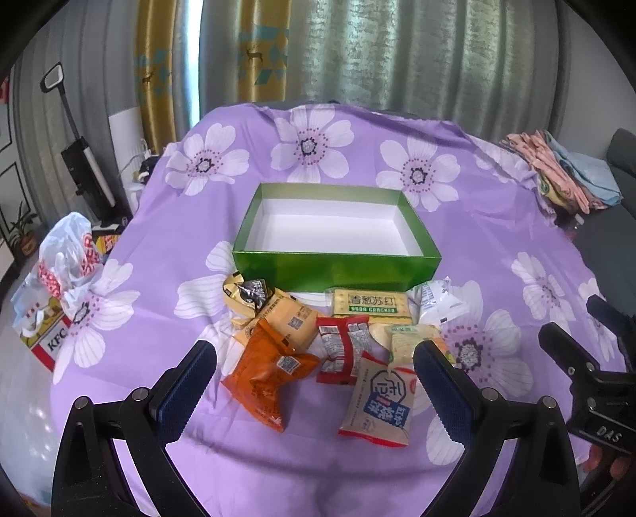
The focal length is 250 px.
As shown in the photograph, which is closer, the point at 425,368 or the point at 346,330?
the point at 425,368

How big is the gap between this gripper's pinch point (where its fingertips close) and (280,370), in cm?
8.0

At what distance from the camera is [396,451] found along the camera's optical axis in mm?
181

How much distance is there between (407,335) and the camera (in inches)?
9.57

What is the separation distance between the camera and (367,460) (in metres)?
0.176

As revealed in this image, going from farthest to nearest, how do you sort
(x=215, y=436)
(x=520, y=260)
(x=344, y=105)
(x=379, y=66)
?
(x=379, y=66) → (x=344, y=105) → (x=520, y=260) → (x=215, y=436)

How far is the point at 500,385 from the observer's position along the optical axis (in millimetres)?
222

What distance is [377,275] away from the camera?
309 mm

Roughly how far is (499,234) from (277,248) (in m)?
0.526

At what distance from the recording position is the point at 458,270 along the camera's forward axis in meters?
0.376

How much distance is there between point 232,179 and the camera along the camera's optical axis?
1.910 feet

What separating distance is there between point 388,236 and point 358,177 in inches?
9.38

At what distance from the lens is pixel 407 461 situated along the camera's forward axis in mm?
172

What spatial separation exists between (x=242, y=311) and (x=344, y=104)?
0.568 m

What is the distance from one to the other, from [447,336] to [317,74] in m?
1.005

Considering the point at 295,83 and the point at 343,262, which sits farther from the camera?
the point at 295,83

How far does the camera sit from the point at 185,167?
21.78 inches

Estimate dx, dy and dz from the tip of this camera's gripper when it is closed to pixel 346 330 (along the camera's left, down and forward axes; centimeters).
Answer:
(-3.5, 3.2, 14.2)

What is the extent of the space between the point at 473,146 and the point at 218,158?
70.3cm

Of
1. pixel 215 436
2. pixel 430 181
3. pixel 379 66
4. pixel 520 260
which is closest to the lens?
pixel 215 436

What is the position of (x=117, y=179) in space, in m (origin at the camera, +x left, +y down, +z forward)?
(1.049, -0.490, 0.910)

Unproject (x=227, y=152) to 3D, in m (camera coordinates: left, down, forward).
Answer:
(0.242, -0.324, 0.581)

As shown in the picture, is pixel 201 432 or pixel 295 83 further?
pixel 295 83

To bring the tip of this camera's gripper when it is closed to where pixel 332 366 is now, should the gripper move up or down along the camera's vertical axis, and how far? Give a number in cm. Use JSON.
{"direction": "down", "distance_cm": 6.4}

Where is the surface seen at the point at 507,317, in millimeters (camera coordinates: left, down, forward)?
(-313, 75, 304)

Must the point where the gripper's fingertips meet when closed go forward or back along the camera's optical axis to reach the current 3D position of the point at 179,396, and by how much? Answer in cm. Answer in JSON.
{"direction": "back", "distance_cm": 6.1}
